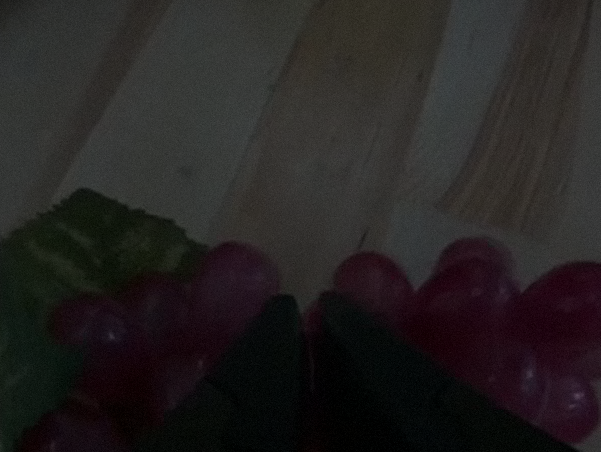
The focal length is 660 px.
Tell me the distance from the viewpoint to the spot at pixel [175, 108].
0.189 metres.
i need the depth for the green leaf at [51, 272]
0.123 metres.
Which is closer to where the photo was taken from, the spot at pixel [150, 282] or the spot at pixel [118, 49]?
The spot at pixel [150, 282].
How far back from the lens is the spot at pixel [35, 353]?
0.113 metres.
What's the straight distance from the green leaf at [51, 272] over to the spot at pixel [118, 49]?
0.100 metres.
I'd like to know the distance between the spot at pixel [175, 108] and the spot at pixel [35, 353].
0.095 metres.
